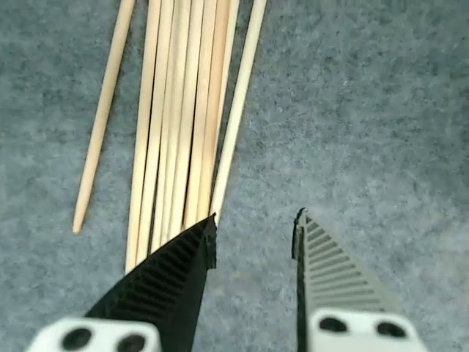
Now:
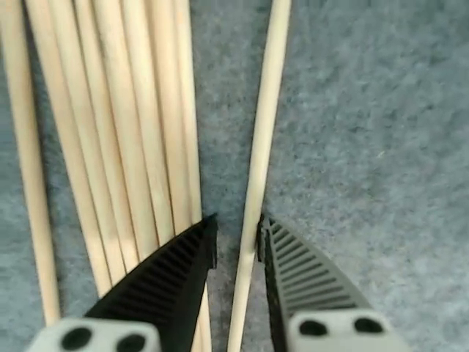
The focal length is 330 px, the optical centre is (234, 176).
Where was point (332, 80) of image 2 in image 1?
[317, 23]
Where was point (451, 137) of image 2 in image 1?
[394, 78]
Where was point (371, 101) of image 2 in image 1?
[341, 42]
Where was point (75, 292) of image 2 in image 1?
[110, 164]
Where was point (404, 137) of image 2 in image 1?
[362, 72]
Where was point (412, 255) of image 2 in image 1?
[366, 176]
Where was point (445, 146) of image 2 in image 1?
[390, 84]
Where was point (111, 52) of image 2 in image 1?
out of view
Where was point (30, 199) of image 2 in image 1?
[105, 75]
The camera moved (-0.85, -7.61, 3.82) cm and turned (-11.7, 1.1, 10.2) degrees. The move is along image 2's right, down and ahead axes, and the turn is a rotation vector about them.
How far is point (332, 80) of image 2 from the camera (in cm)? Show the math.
In image 1: (317, 23)
Lens distortion: small
Corrected for the turn = (317, 23) rotated by (11.7, -1.1, -10.2) degrees = (282, -82)
Parallax in y = -82 - 80 = -162 px
Pixels from centre = -82 - 176 = -258 px
Depth = (focal length * move down - pixels from centre * move ahead) / parallax = (330 * (-7.61) - (-258) * 3.82) / (-162) = (-2511.3 - (-985.56)) / (-162) = -1525.74 / (-162) = 9.4 cm
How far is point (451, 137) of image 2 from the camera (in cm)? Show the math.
In image 1: (394, 78)
Lens distortion: small
Corrected for the turn = (394, 78) rotated by (11.7, -1.1, -10.2) degrees = (373, -29)
Parallax in y = -29 - 137 = -166 px
Pixels from centre = -29 - 176 = -205 px
Depth = (focal length * move down - pixels from centre * move ahead) / parallax = (330 * (-7.61) - (-205) * 3.82) / (-166) = (-2511.3 - (-783.1)) / (-166) = -1728.2 / (-166) = 10.4 cm
